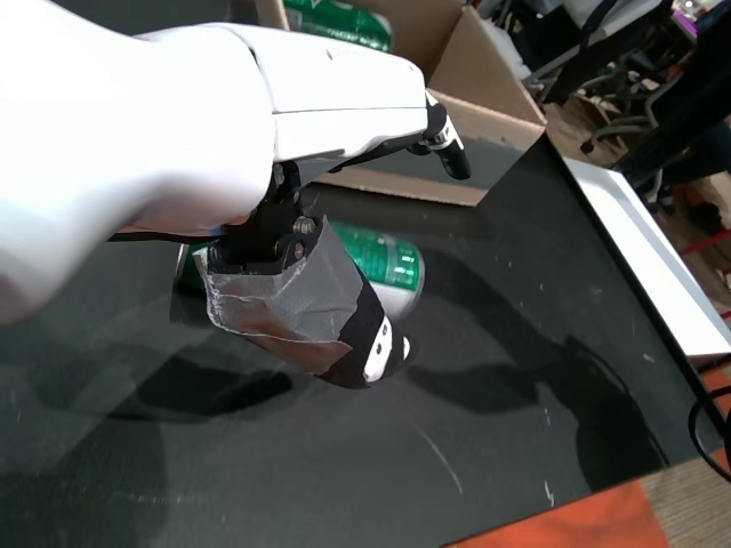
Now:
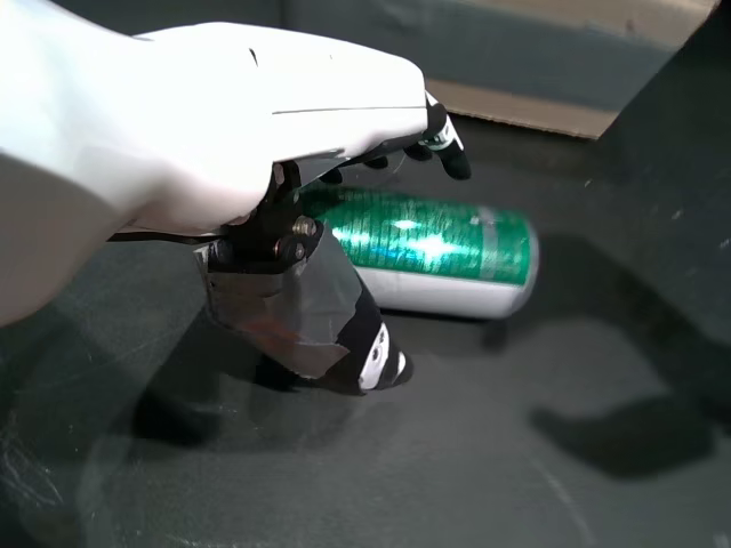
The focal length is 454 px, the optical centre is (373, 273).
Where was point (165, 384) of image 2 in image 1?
[111, 362]
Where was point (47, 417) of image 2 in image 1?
out of view
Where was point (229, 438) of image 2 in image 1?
[173, 411]
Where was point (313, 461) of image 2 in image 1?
[249, 431]
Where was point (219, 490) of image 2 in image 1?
[165, 454]
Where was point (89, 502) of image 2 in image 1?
[32, 466]
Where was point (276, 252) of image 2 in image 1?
moved
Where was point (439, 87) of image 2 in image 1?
hidden
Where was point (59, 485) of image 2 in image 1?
out of view
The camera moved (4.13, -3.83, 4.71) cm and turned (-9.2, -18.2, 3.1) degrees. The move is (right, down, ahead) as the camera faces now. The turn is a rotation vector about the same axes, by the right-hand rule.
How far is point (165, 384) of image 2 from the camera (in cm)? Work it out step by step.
Match in image 1: (111, 362)
Lens distortion: small
With the camera's turn undone = (111, 362) rotated by (9.2, 18.2, -3.1) degrees = (284, 290)
Disparity in x = 284 − 165 = 119 px
Pixels from centre = 284 − 373 = -89 px
Depth = (focal length × move right − pixels from centre × move ahead) / disparity = (454 × 4.13 − (-89) × 4.71) / 119 = (1875.02 − (-419.19)) / 119 = 2294.21 / 119 = 19.3 cm
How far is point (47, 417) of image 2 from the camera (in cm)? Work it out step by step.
Match in image 1: out of view, so can't triangulate
Depth ≈ 18.2 cm
